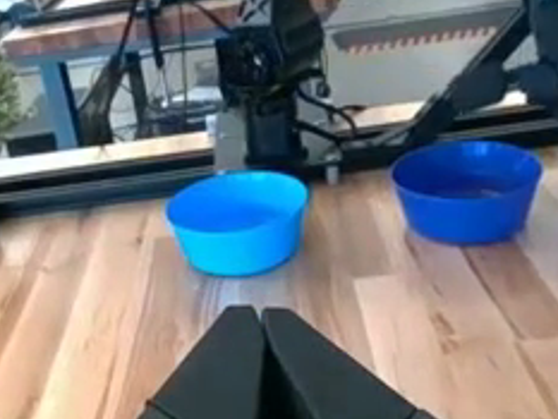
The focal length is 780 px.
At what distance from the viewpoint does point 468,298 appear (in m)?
0.57

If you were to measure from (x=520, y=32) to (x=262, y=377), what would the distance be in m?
0.72

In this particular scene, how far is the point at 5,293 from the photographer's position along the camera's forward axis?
25.55 inches

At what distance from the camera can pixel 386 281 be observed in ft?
1.97

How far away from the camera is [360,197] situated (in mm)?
741

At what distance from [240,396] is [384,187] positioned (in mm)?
684

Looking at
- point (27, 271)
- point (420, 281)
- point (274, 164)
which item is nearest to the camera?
point (420, 281)

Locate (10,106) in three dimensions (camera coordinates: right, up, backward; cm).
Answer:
(-24.8, 9.5, -69.7)

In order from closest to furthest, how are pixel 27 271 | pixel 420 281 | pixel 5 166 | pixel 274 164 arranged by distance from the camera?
1. pixel 420 281
2. pixel 27 271
3. pixel 274 164
4. pixel 5 166

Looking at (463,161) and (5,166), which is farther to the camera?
(5,166)

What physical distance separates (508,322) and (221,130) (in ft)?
1.20

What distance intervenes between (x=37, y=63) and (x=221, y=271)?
4.309 feet

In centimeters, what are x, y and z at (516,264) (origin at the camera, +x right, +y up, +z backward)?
(17.6, -4.1, -60.2)

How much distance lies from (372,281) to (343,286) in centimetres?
2.2

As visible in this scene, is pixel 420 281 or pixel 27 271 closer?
pixel 420 281

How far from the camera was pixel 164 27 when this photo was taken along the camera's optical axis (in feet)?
5.85

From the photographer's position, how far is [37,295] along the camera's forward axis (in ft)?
2.11

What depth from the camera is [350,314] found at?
0.56 metres

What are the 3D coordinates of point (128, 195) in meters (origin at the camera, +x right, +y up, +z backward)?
(-0.158, 0.015, -0.796)

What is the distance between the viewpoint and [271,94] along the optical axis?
29.36 inches

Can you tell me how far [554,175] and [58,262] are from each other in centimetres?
45.7

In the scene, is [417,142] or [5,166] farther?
[5,166]

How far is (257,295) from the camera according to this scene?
1.979ft
